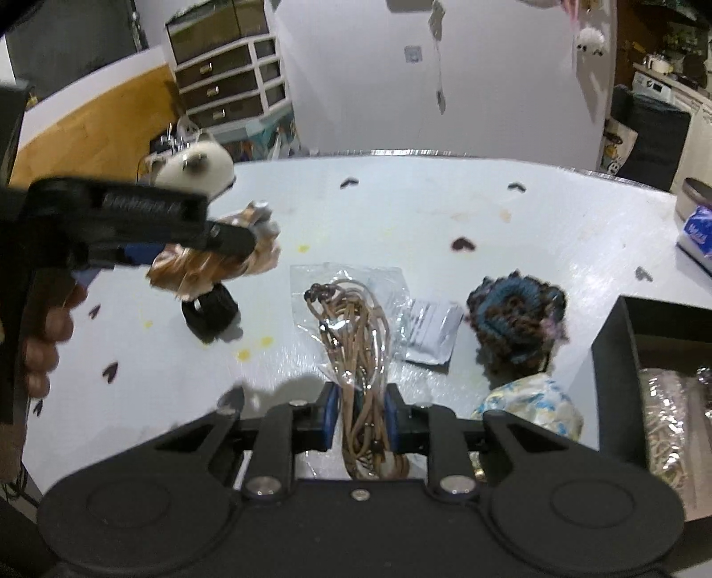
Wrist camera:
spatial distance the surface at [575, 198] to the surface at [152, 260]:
52.6 centimeters
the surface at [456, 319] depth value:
29.8 centimeters
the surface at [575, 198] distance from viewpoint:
40.3 centimeters
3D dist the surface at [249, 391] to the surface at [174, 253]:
14.4 centimeters
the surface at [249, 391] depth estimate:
27.9 centimeters
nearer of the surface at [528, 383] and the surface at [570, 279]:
the surface at [528, 383]
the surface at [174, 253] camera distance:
18.7 centimeters
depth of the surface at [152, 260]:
19.4 centimeters
